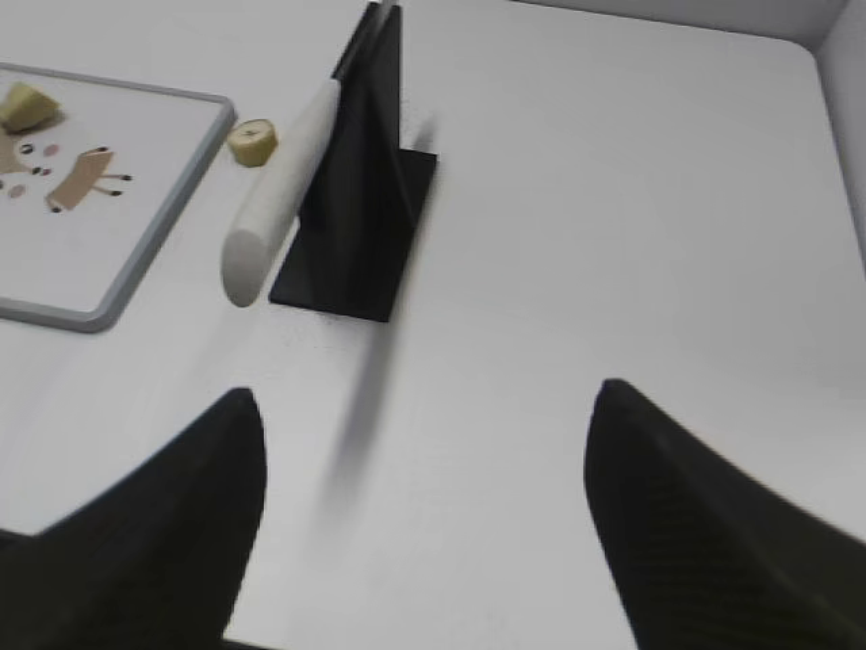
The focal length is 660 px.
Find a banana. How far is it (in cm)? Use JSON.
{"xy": [251, 141], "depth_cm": 48.3}
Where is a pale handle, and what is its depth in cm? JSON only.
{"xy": [263, 222], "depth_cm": 26.5}
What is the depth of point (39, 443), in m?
0.358
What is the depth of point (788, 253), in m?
0.460
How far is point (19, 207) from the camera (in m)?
0.450
